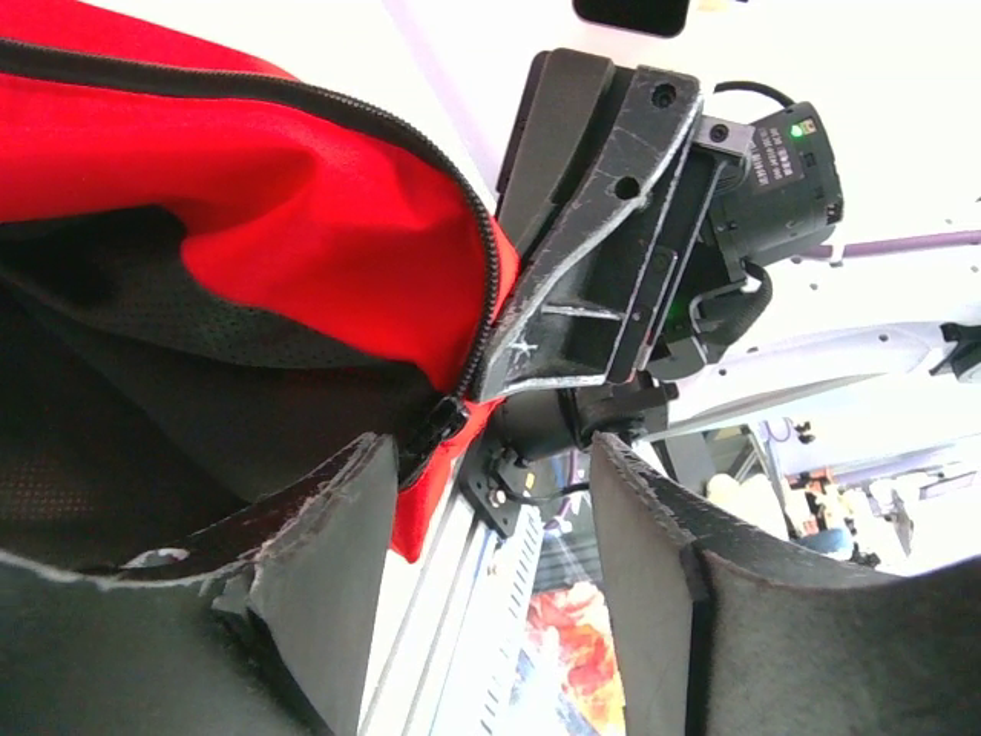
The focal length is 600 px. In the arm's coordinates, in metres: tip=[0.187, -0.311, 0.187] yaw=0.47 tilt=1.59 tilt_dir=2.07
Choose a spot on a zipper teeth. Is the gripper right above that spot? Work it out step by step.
Zipper teeth: pixel (488, 241)
Going straight down, the gripper lands at: (425, 471)
Error right in the image ≈ -0.032 m (measured in the arm's xy plane; from this camera angle, the point appears right of the landing spot)
Error up in the image ≈ 0.032 m
Image right, in the arm's axes = (cos(yaw), sin(yaw)) = (cos(0.47), sin(0.47)) = (0.892, 0.453)
Image up, in the arm's axes = (-sin(yaw), cos(yaw)) = (-0.453, 0.892)
Move = error right × image right + error up × image up = -0.032 × (0.892, 0.453) + 0.032 × (-0.453, 0.892) = (-0.043, 0.014) m
Target = tip + move = (0.187, -0.311) + (-0.043, 0.014) = (0.144, -0.297) m
Length of the move = √((-0.043)² + 0.014²) = 0.045 m
Lined up (within 0.02 m)? 0.045 ≥ 0.02, so no
